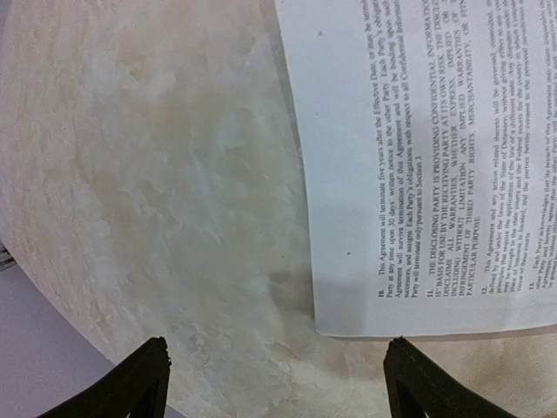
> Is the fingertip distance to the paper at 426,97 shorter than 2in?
No.
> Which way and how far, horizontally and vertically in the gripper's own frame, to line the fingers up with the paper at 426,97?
Right by 2.5in, up by 3.2in.
